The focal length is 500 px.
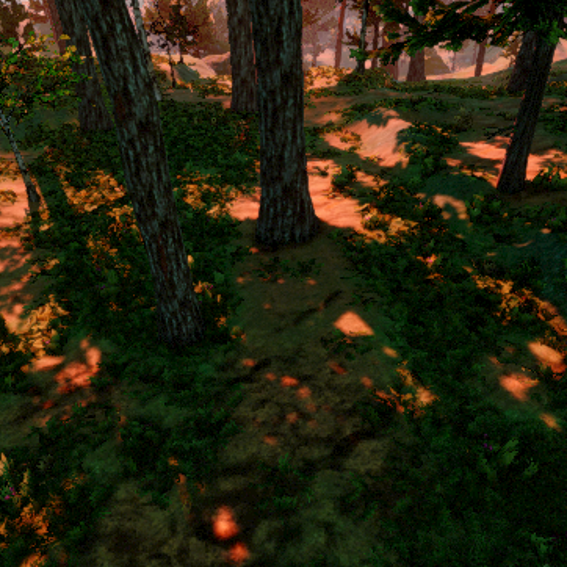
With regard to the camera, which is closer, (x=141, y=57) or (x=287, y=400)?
(x=141, y=57)

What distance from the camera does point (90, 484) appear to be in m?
6.03

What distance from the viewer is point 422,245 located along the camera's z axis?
34.9 feet

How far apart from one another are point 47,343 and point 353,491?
5.91 metres

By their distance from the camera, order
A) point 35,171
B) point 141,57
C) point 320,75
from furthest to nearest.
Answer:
1. point 320,75
2. point 35,171
3. point 141,57

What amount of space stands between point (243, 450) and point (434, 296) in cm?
446

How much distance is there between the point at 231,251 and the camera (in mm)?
11416

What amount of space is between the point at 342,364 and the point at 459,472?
2.39 m

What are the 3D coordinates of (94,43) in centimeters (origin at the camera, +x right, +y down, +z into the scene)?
(-228, -284, 611)

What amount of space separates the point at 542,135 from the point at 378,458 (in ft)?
41.2

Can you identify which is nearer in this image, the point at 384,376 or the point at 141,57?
the point at 141,57

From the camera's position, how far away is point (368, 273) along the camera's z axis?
973cm

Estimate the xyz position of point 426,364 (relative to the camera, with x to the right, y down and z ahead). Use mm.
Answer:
(2069, 1211, 7428)

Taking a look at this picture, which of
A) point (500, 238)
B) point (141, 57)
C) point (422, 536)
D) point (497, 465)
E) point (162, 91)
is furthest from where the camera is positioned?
point (162, 91)

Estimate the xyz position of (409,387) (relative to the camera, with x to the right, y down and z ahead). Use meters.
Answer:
(1.74, 1.49, 7.07)

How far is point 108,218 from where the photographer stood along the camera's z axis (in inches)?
502

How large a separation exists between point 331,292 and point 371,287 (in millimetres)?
746

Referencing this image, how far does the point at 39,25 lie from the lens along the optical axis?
223ft

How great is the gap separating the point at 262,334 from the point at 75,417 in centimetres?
330

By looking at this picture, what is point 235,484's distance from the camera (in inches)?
236

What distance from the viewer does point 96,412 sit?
7171 mm

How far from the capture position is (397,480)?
5.78m

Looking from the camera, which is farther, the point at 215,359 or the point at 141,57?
the point at 215,359
